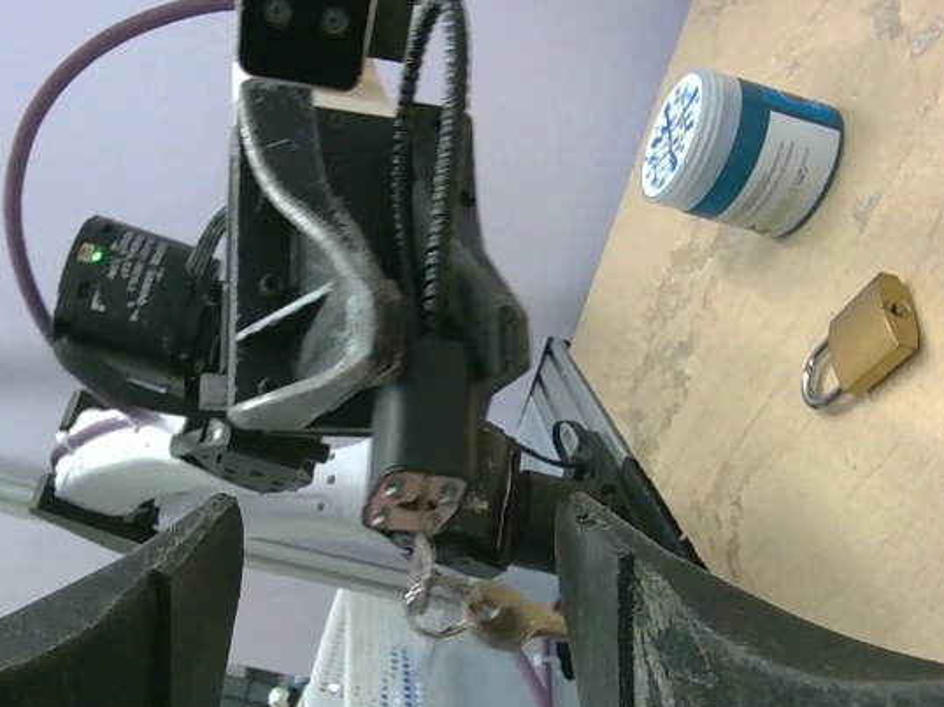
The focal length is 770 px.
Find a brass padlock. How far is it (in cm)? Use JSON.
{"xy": [871, 344], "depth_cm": 28.0}
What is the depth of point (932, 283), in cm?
27.3
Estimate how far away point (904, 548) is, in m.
0.26
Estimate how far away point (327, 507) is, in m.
0.47
